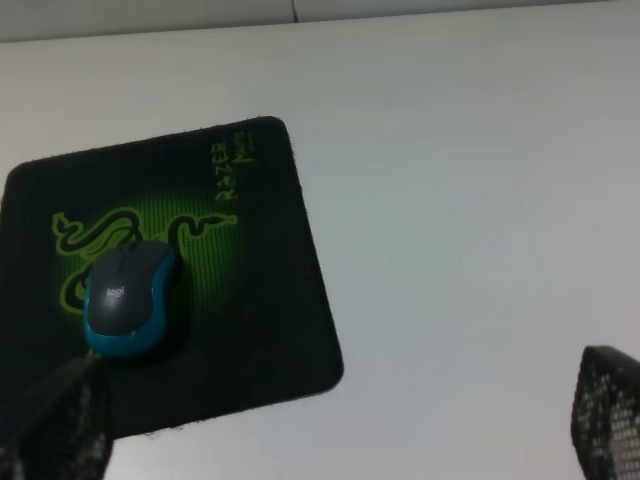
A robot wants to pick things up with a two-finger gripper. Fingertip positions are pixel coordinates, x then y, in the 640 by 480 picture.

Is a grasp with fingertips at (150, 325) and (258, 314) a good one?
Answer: No

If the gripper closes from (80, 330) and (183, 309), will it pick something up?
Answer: Yes

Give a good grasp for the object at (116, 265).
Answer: [[82, 308], [187, 296]]

